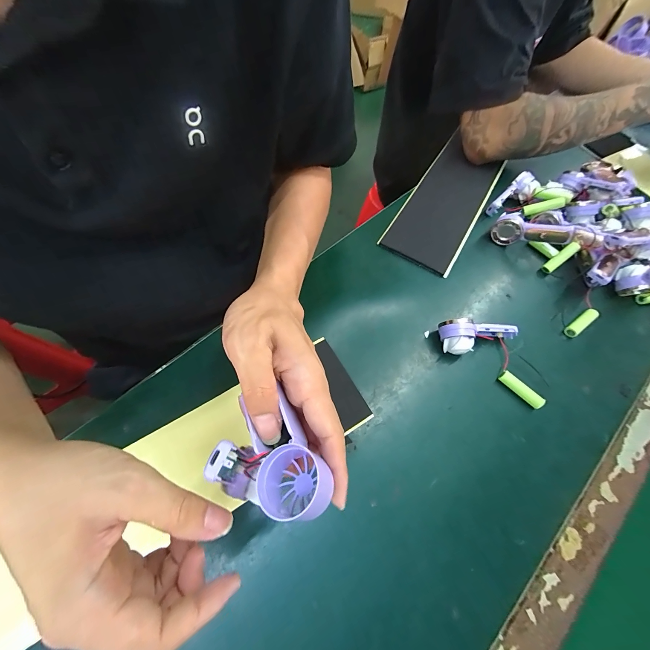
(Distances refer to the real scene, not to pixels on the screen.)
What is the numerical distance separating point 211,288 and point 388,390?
232 millimetres

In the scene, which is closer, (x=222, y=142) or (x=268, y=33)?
(x=268, y=33)

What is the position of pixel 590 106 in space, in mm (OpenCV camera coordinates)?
(371, -304, 407)

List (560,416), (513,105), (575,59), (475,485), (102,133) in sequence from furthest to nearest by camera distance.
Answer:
(575,59), (513,105), (560,416), (475,485), (102,133)

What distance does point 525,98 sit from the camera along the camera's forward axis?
16.69 inches

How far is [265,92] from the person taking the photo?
0.21 metres

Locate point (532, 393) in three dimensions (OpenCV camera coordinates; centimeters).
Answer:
(23.6, 7.8, 33.1)

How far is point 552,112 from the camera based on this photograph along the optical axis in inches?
16.77

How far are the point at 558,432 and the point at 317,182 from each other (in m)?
0.39

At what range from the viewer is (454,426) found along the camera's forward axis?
0.32 metres

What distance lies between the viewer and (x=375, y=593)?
0.26m

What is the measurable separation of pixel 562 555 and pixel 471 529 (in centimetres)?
8.8

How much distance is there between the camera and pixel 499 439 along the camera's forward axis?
0.32 m

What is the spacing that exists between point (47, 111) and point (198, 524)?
24.3cm

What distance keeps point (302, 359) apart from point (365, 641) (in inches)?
10.04

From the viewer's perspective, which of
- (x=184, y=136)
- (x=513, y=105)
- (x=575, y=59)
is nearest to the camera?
(x=184, y=136)

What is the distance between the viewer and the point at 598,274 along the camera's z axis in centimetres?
36.7

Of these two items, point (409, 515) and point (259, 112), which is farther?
point (409, 515)

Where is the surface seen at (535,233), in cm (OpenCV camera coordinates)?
(28.7, -12.6, 39.9)

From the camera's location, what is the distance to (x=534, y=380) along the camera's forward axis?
0.34 meters

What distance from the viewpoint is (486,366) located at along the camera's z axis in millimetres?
353

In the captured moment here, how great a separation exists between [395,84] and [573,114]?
1.182 feet

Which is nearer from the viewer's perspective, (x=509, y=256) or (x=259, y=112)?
(x=259, y=112)
